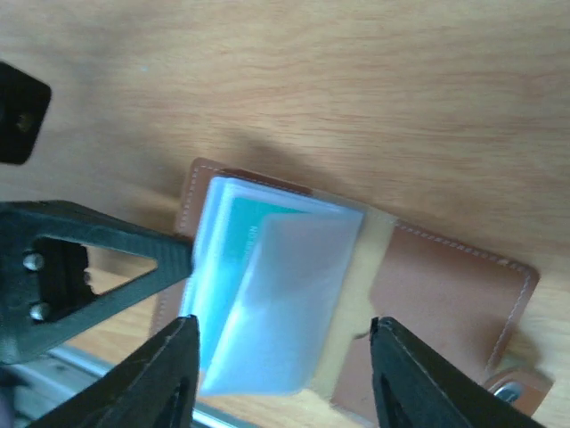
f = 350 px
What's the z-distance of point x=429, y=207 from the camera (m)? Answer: Looks like 0.156 m.
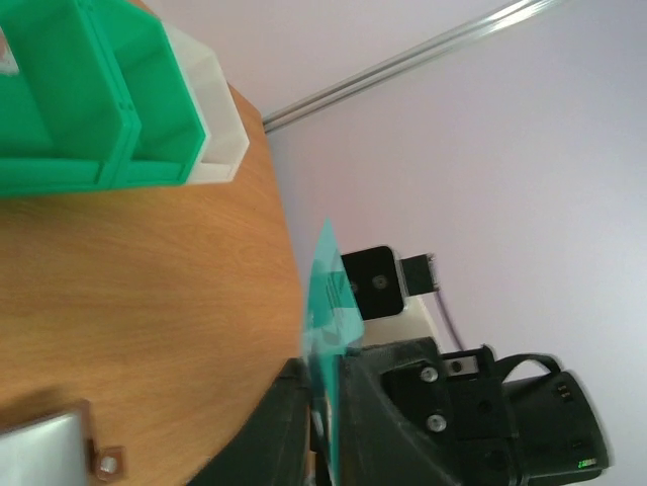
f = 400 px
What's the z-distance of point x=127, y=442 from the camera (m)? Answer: Looks like 0.323 m.
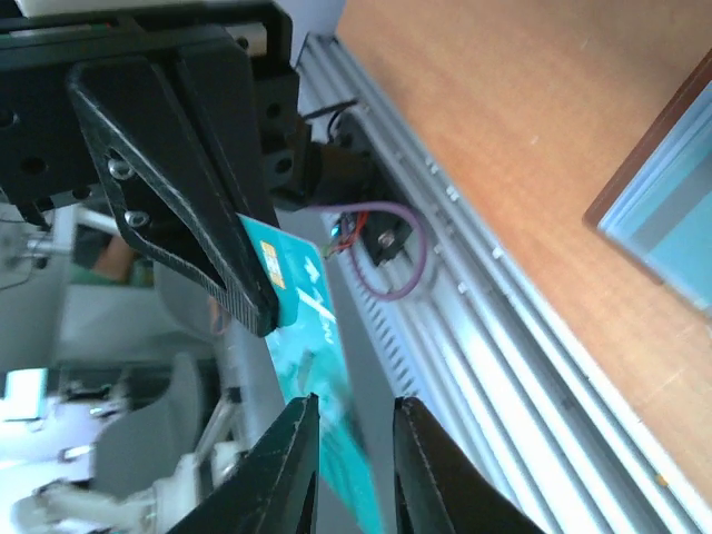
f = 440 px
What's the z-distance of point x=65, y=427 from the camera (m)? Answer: Looks like 3.042 m.
